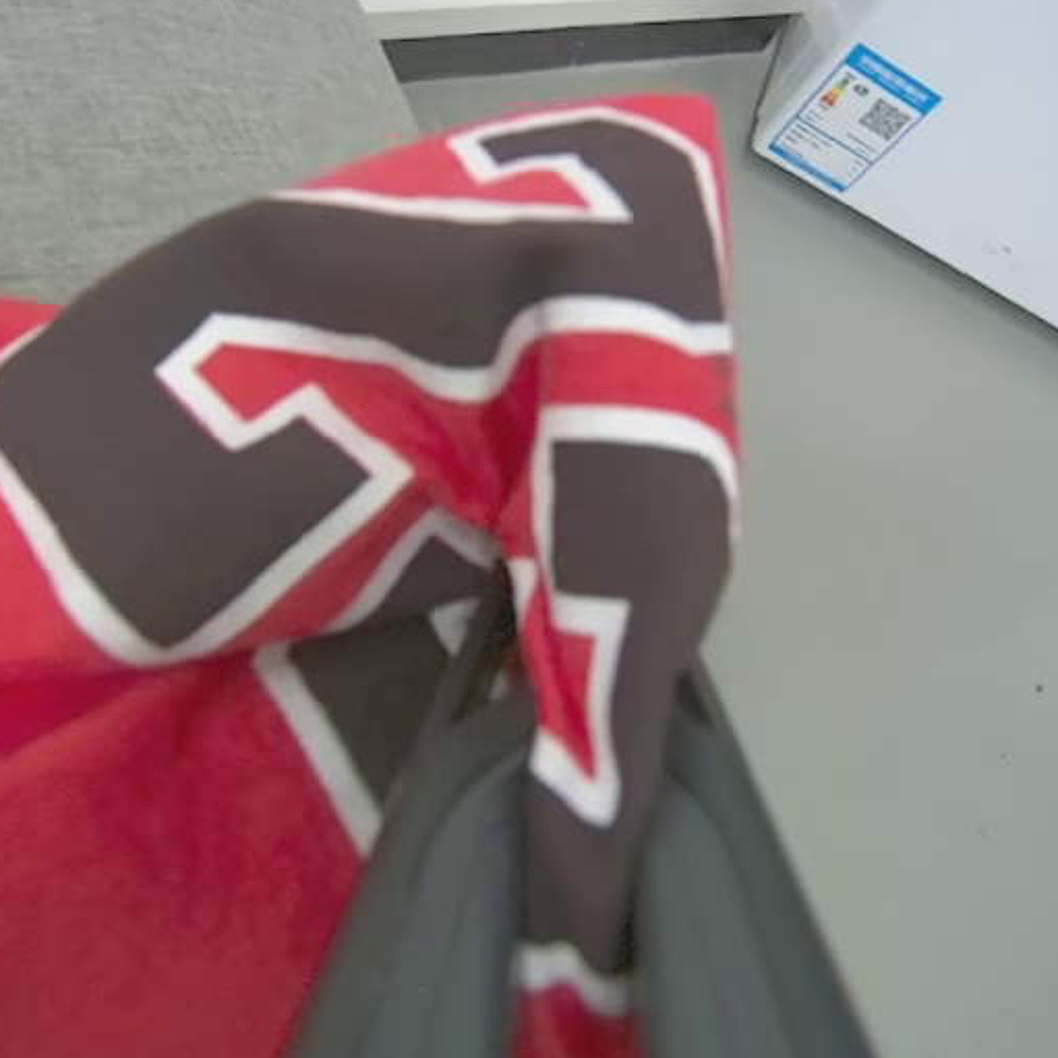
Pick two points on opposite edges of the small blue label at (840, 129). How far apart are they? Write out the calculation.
Real span ≈ 9.4 cm
Edges: (801, 169), (899, 71)
Apparent span = √((899 − 801)² + (169 − 71)²) = 139 px
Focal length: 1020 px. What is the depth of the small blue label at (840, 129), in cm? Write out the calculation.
Distance = focal length × real span / apparent span = 1020 × 9.4 / 139 = 69.0 cm
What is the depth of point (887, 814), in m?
0.627
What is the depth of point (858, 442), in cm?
71.8
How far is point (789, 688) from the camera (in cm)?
63.5
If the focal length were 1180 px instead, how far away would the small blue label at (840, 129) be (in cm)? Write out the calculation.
Distance = focal length × real span / apparent span = 1180 × 9.4 / 139 = 79.8 cm
